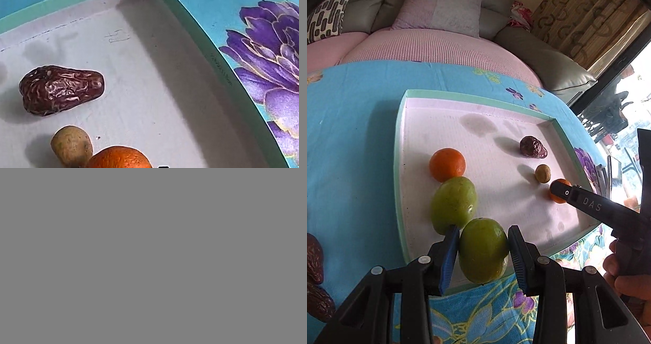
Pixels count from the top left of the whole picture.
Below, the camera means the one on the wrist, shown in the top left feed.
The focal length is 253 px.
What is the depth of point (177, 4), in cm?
18.1
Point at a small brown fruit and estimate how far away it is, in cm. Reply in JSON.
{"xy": [71, 146], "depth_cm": 14.1}
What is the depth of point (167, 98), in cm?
17.4
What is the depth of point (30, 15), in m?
0.203
